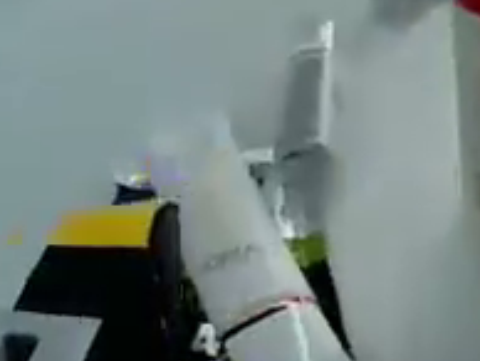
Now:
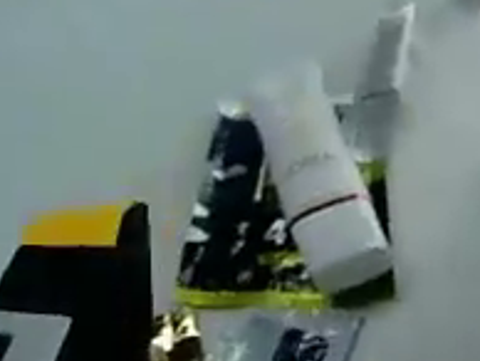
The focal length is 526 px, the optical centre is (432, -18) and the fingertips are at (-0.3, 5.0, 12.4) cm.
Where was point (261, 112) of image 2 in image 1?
[160, 176]
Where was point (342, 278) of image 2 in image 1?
out of view
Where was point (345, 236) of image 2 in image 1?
[294, 356]
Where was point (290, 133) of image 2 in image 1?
[199, 209]
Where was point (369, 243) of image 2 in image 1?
out of view
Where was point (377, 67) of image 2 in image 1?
[297, 115]
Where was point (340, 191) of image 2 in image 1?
[277, 297]
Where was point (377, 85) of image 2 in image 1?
[300, 140]
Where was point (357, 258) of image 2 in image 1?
out of view
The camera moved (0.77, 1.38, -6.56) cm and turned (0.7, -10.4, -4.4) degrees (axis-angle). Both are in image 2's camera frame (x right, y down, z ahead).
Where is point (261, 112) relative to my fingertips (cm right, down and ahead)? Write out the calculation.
In image 1: (160, 176)
Lens distortion: too large to triangulate
Depth by eye: about 31.3 cm
Right of the camera: about -10.9 cm
Down from the camera: about 8.2 cm
From the fingertips = (right, down, depth) - fingertips = (-10.9, 8.2, 31.3) - (-0.3, 5.0, 12.4) = (-10.6, 3.2, 18.9) cm
Between the fingers? no
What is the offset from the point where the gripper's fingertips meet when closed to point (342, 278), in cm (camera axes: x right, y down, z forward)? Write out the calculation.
In image 1: out of view, so can't triangulate
Depth by eye: about 20.8 cm
Right of the camera: about -4.1 cm
Down from the camera: about 13.4 cm
From the fingertips = (right, down, depth) - fingertips = (-4.1, 13.4, 20.8) - (-0.3, 5.0, 12.4) = (-3.8, 8.4, 8.4) cm
Between the fingers? no
